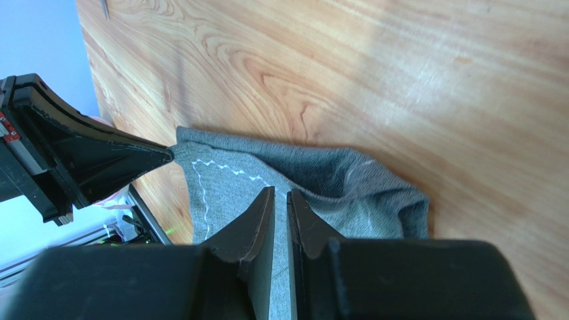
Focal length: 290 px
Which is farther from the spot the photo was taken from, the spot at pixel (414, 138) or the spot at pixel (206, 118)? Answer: The spot at pixel (206, 118)
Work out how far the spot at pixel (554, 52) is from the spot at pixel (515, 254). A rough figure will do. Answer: About 8 cm
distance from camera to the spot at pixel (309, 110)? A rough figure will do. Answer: About 17 cm
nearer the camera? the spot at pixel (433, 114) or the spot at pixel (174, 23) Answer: The spot at pixel (433, 114)
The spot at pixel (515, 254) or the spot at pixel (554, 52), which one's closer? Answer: The spot at pixel (554, 52)
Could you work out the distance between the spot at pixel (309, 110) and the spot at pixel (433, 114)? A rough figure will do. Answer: About 7 cm
